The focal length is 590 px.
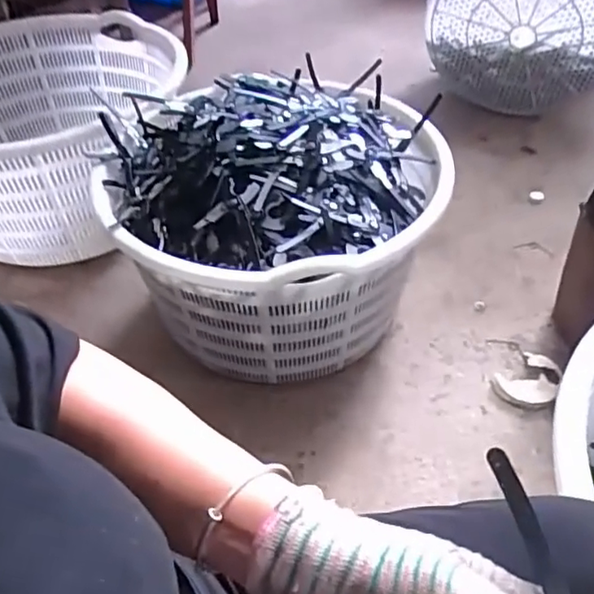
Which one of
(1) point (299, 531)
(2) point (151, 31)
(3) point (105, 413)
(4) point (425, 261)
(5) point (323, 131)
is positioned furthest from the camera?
(2) point (151, 31)

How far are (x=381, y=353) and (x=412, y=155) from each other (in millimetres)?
361

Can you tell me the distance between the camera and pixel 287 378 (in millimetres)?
1021

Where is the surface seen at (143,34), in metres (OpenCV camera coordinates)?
(-0.367, -0.628, 1.420)

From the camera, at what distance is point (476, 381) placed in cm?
103.9

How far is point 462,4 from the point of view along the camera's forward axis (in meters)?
1.483

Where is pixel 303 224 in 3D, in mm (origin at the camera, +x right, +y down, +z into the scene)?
(9, -104, 848)

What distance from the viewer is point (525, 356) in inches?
41.72

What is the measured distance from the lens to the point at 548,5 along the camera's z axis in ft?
4.607

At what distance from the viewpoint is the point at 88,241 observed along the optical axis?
1239mm

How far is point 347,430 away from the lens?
1.004 metres

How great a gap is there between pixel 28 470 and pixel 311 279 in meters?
0.597

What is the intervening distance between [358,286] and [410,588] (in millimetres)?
619

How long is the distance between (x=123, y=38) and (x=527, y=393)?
49.11 inches

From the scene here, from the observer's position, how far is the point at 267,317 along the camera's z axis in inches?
34.26

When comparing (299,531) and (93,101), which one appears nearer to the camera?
(299,531)

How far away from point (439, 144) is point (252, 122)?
343mm

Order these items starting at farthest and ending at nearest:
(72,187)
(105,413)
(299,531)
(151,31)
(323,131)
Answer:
(151,31) → (72,187) → (323,131) → (105,413) → (299,531)

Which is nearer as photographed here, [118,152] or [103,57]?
[118,152]

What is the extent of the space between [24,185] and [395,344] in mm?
766

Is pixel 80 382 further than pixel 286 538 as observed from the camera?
Yes

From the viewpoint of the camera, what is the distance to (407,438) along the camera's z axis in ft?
3.164

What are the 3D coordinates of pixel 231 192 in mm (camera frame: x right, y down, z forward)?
(-97, -154, 876)
